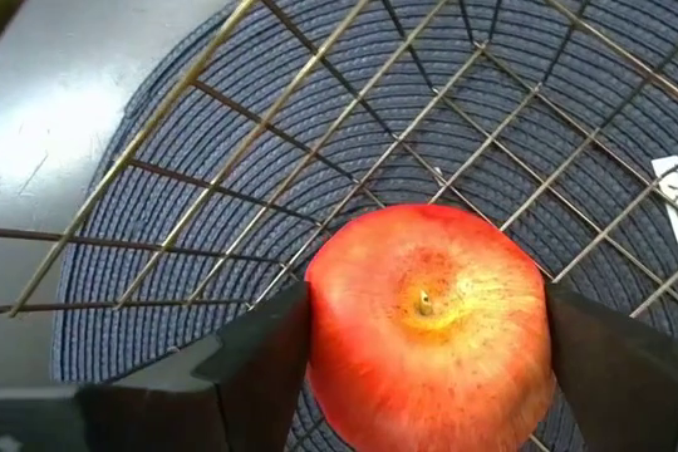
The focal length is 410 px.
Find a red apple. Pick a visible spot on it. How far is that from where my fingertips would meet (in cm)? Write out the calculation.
Where the fingertips would meet: pixel (428, 300), depth: about 11.0 cm
Red apple: pixel (432, 377), depth: about 8.7 cm
Ahead = object depth - fingertip depth = 8.7 - 11.0 = -2.3 cm
Right of the fingertips: about -0.1 cm
Down from the fingertips: about 1.3 cm
Distance = sqrt(ahead^2 + right^2 + down^2) = sqrt((-2.3)^2 + (-0.1)^2 + 1.3^2) = 2.6 cm
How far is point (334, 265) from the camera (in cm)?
10.0
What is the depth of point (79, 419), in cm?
3.5
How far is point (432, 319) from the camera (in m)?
0.096
